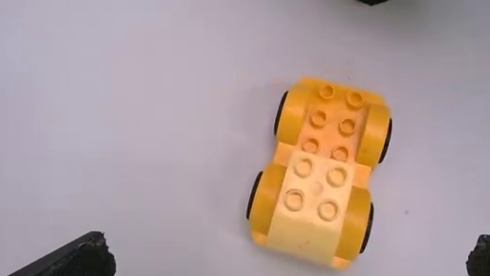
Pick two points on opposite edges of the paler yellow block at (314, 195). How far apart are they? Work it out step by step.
Physical size ~ 9.3 cm
Opposite edges: (298, 256), (344, 86)
Size in pixels = sqrt((344 - 298)**2 + (256 - 86)**2) = 176 px
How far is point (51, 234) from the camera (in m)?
0.202
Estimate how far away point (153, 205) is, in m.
0.207
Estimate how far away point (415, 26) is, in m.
0.245
